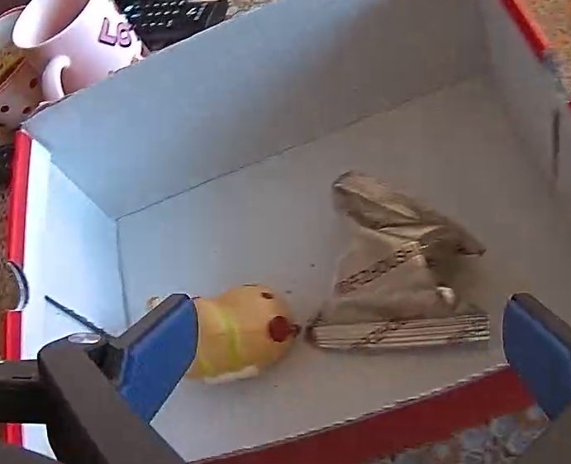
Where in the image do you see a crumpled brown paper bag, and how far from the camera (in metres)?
(400, 268), 0.286 metres

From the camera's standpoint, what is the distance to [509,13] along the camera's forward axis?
0.852ft

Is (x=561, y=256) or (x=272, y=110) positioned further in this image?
(x=272, y=110)

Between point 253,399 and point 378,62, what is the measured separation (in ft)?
0.662

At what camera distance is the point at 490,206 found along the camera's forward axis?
0.326 m

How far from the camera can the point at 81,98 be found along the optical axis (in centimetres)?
33.2

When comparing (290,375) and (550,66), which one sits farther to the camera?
(290,375)

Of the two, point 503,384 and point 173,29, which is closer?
point 503,384

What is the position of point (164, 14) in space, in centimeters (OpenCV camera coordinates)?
(-10.5, -18.0, 49.2)

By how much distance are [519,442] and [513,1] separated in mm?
208

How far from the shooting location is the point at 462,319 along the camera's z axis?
0.290 m

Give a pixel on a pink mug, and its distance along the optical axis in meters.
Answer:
[73, 36], 0.409 meters

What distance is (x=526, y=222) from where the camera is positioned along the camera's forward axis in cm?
31.3

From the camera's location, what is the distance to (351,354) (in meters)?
0.315

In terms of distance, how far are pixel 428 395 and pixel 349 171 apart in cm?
19.8

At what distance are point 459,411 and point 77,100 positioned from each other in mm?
256

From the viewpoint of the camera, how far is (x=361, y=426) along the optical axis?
0.206 m

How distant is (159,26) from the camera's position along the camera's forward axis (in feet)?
1.604

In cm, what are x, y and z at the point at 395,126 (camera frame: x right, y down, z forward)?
(6.7, -6.4, 37.3)
